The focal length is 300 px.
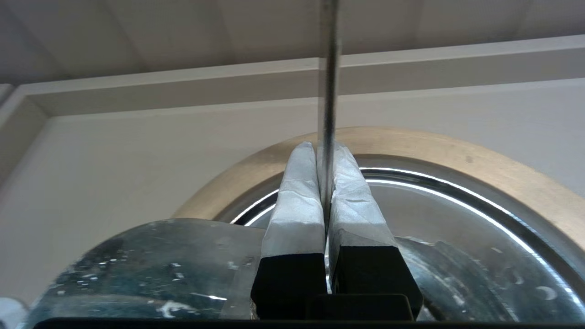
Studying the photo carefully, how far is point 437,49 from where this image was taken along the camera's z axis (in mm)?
239

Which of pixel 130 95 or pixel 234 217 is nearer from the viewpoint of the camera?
pixel 234 217

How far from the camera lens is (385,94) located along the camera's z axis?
262mm

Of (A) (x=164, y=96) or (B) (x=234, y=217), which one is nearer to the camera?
(B) (x=234, y=217)

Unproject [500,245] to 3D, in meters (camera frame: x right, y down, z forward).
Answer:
(0.121, 0.045, 0.171)

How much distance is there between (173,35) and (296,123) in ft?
0.434

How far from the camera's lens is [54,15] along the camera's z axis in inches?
9.76

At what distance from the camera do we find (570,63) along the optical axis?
0.743 feet

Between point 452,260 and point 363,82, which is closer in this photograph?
point 452,260

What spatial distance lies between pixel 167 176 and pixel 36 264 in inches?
4.19

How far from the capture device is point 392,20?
0.771 feet

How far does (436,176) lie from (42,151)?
350 mm

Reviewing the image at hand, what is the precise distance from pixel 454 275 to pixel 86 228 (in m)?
0.254

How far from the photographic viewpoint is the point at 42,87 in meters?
0.290

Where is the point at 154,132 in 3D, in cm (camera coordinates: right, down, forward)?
(-12.9, -3.4, 27.6)

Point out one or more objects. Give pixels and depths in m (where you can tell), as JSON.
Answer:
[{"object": "stainless lid", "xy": [137, 256]}, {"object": "countertop well", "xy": [457, 150], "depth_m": 0.209}]

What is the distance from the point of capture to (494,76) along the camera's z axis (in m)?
0.242

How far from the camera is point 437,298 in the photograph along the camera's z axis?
15.9 cm
